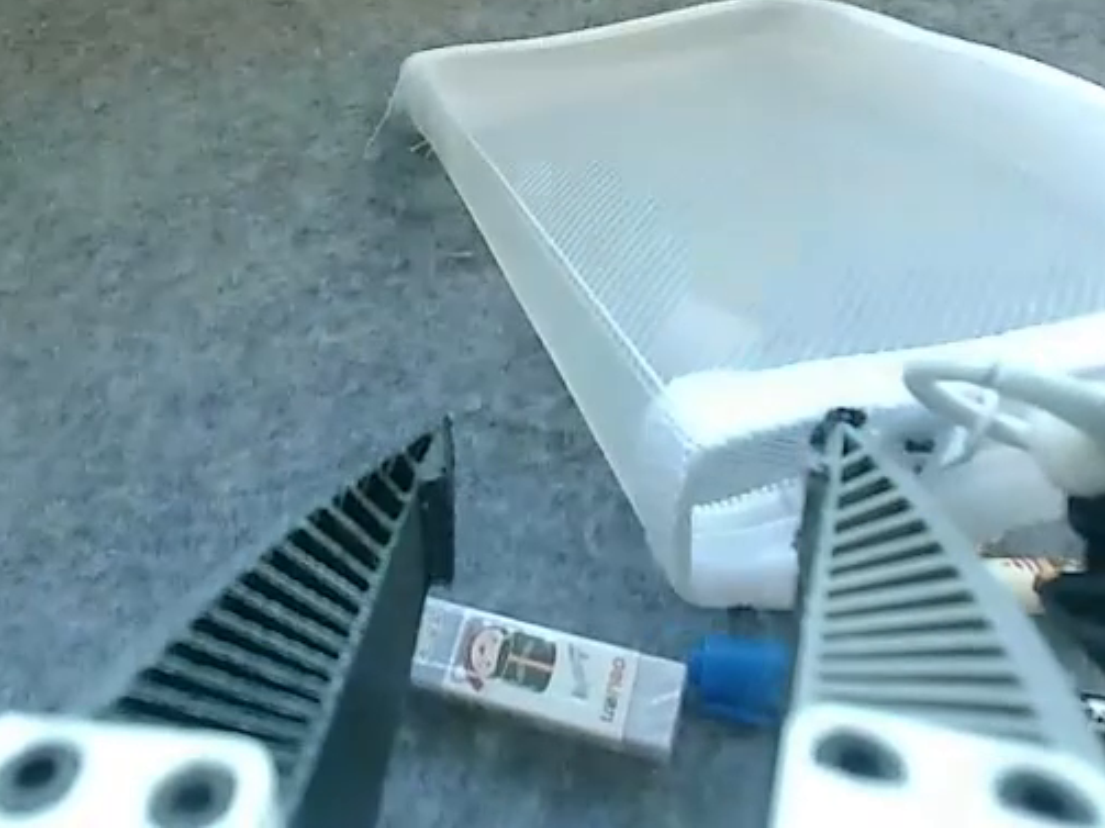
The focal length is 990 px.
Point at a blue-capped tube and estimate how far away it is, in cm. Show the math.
Position in the image: (739, 679)
Endpoints: (733, 718), (741, 637)
Apparent span = sqrt((741 - 733)^2 + (718 - 637)^2) = 81 px
Physical span ≈ 1.5 cm
Depth = focal length * physical span / apparent span = 990 * 1.5 / 81 = 18.3 cm
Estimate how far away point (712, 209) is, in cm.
26.6
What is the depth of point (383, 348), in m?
0.261
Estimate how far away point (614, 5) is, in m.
0.351
